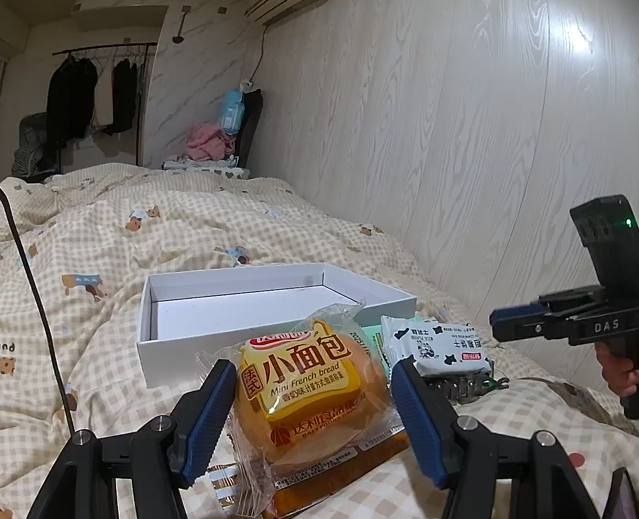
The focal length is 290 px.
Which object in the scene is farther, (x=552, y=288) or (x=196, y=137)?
(x=196, y=137)

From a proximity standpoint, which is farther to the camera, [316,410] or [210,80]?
[210,80]

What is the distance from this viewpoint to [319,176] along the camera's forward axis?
3.813 feet

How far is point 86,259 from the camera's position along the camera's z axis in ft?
1.20

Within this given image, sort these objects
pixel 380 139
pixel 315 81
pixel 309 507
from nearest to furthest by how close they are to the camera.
pixel 309 507 < pixel 380 139 < pixel 315 81

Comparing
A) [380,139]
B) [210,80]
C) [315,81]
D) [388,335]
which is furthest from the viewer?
[210,80]

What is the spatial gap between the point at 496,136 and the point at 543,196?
0.18 meters

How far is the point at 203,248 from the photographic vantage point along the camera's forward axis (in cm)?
45.2

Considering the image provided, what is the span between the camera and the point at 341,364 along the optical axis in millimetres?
104

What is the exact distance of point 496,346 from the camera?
0.51m

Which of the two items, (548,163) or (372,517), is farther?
(548,163)

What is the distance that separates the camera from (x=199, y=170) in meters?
1.25

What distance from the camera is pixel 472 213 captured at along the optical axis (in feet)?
2.12

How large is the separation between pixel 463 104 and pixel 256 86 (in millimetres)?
1467

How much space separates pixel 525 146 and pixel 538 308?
50.5cm

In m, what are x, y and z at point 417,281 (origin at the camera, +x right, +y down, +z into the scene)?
(0.244, 0.051, 0.694)

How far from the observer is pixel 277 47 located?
137.9 cm

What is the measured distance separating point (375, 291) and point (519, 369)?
353 mm

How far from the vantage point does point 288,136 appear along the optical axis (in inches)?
53.19

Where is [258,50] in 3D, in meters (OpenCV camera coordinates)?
(-0.397, -1.434, 1.578)

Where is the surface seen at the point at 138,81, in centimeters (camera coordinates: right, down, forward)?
(-135.3, -141.5, 161.1)

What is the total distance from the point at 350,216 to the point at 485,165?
20.70 inches

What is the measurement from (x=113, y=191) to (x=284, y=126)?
0.89 metres
